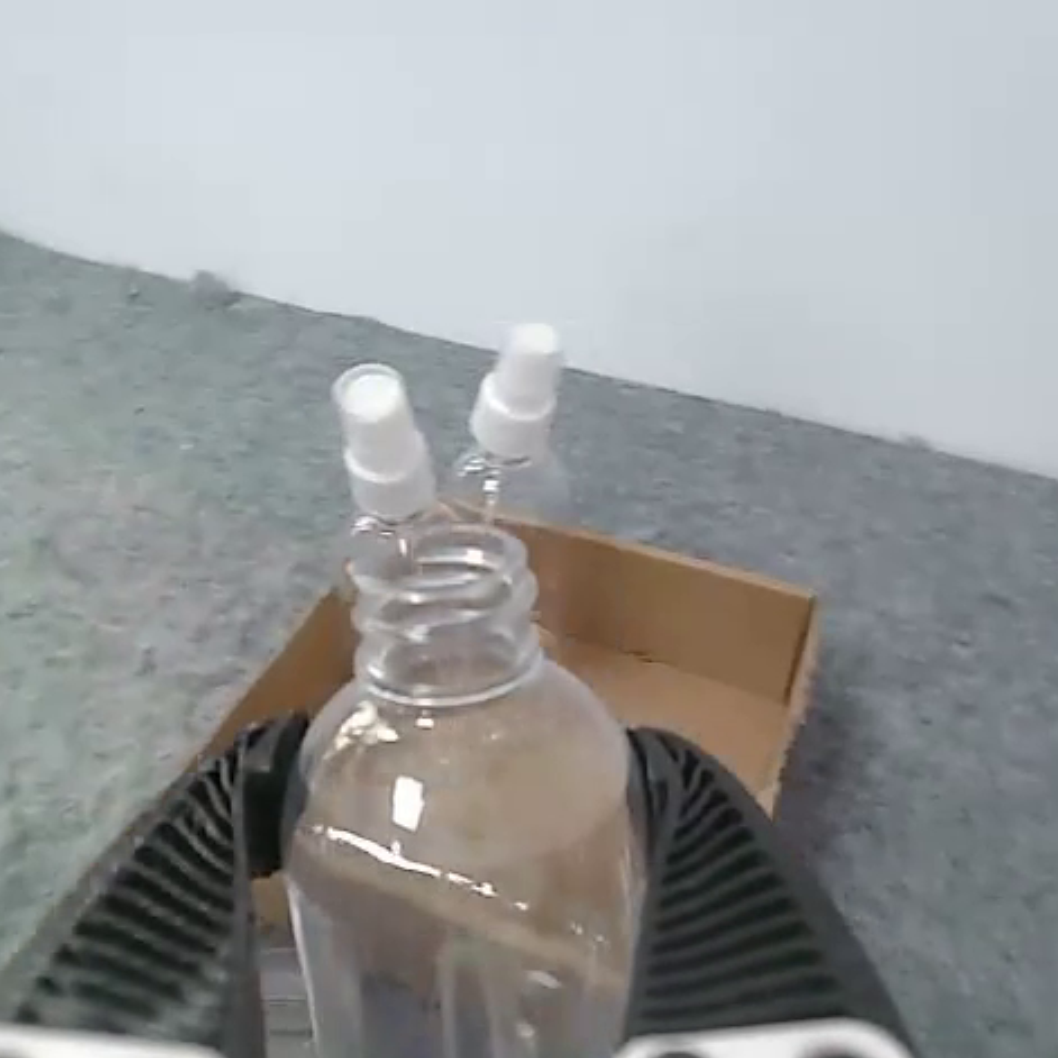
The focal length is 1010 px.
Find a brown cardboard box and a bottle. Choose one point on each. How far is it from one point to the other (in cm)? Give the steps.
Brown cardboard box: pixel (697, 650), depth ≈ 36.0 cm
Bottle: pixel (468, 863), depth ≈ 10.9 cm
Gap in the image plane ≈ 7.2 cm
Depth gap = 36.0 - 10.9 = 25.1 cm
Distance = sqrt(gap in the image plane^2 + depth gap^2) = sqrt(7.2^2 + 25.1^2) = 26.1 cm
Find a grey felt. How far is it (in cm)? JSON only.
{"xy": [59, 493], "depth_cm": 47.7}
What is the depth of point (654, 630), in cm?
36.4
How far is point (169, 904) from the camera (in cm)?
9.4
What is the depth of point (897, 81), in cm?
39.2
